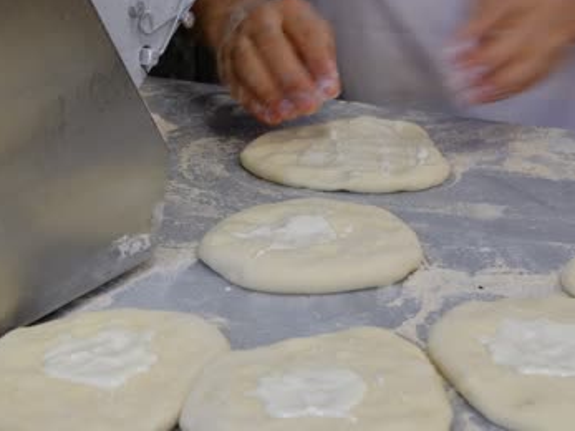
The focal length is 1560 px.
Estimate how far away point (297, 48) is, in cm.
148.2
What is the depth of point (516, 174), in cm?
141.5
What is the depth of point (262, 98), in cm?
148.8
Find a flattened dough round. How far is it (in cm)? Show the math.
Position in the image: (312, 247)
Opposite edges: (199, 247), (420, 247)
Span in the image = 420 − 199 = 221 px
True span ≈ 17.5 cm
Depth = focal length × true span / span in the image = 1560 × 17.5 / 221 = 123.5 cm
